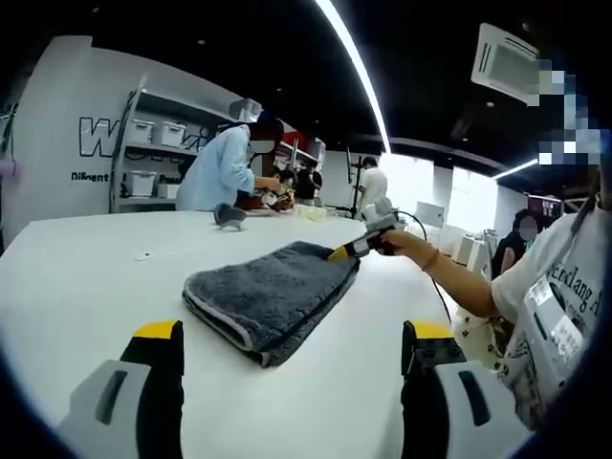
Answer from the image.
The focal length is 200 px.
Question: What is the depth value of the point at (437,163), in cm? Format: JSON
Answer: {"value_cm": 457.2}

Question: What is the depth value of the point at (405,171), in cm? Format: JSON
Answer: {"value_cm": 504.2}

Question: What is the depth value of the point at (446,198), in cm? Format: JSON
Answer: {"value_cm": 453.9}

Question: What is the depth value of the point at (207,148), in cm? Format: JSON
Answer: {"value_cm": 105.3}

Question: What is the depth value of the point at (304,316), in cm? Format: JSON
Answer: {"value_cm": 23.9}

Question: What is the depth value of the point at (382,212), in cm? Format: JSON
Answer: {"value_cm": 43.5}

